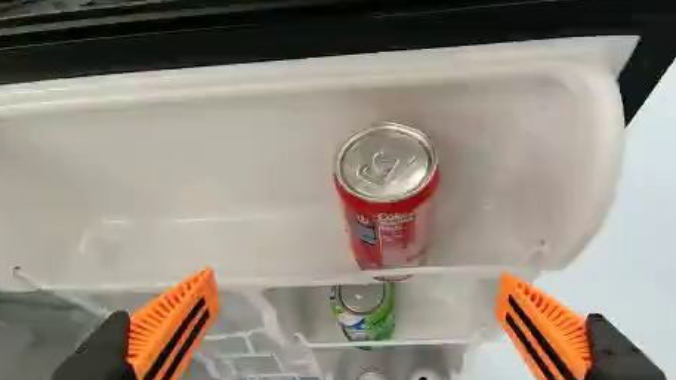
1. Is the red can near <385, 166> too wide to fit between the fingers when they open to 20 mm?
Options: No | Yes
Yes
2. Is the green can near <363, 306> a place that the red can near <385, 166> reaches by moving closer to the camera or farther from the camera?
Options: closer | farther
farther
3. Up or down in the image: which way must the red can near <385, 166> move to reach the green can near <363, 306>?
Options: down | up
down
